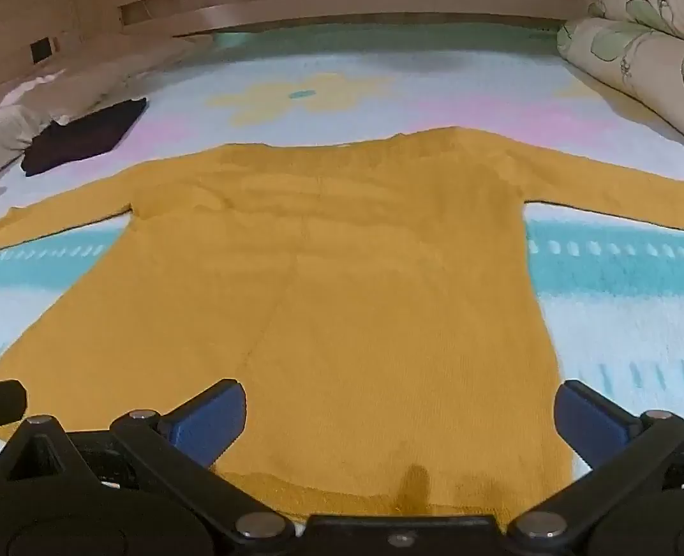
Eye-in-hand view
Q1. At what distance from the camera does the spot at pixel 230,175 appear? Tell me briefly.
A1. About 500 mm.

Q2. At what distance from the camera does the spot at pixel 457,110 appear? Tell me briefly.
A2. About 620 mm.

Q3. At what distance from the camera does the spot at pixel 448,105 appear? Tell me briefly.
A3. About 642 mm.

